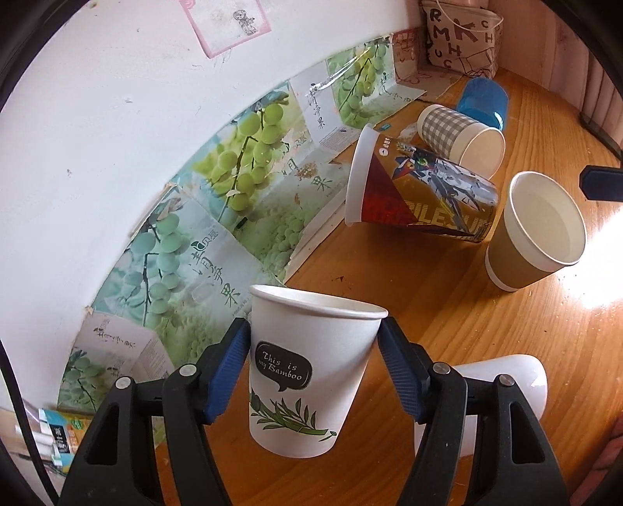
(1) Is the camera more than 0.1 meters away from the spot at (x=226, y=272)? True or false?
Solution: True
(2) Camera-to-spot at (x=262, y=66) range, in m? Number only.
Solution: 0.170
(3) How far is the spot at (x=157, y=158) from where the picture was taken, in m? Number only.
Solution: 0.157
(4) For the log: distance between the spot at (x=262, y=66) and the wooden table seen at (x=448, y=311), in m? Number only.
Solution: 0.275
